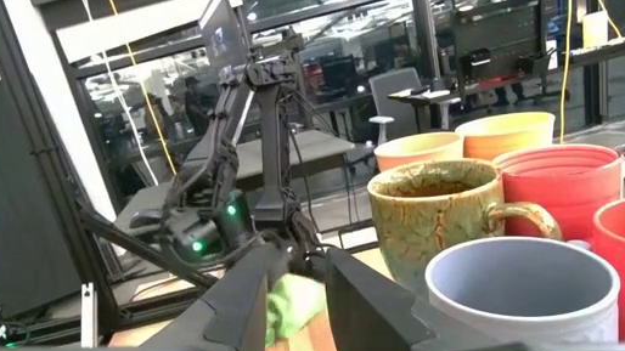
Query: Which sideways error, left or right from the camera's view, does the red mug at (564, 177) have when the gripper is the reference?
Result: Right
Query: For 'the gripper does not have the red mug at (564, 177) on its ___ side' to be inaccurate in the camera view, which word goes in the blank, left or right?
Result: Right
